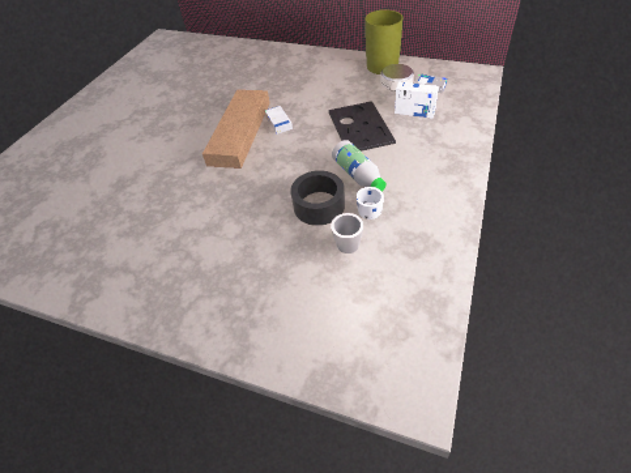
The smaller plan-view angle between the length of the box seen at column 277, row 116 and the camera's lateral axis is 66 deg.
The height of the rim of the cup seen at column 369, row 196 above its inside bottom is 0.037 meters.
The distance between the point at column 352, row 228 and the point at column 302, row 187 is 0.141 meters.
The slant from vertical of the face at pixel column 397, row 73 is 88 deg.
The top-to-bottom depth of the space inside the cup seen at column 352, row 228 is 0.050 meters.
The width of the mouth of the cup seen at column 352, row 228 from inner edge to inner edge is 0.047 meters.
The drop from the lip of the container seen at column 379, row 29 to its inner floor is 0.135 meters.
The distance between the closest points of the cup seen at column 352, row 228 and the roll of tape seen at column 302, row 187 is 0.035 meters.
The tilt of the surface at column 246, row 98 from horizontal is 0 deg.
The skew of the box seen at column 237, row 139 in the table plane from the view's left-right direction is 80 deg.
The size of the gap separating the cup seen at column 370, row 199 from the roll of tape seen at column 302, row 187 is 0.024 meters.
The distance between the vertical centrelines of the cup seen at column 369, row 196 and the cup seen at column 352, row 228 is 0.094 meters.
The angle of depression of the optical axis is 51 deg.
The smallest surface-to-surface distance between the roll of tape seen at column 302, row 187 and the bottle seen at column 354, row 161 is 0.036 meters.
